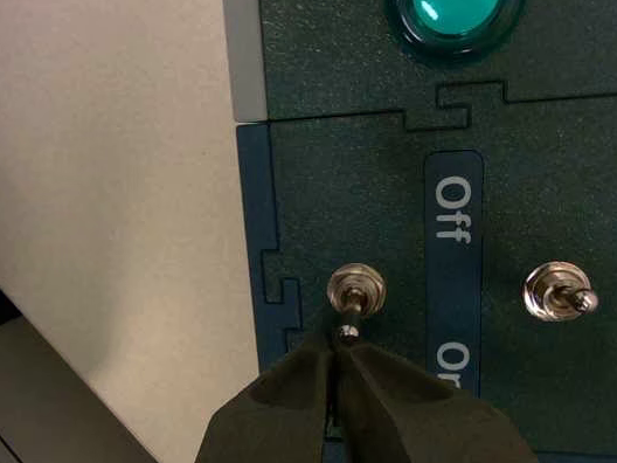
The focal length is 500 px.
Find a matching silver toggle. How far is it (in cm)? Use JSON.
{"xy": [559, 291], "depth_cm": 13.5}
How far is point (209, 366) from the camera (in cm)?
26.6
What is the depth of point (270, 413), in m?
0.08
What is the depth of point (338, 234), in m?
0.15
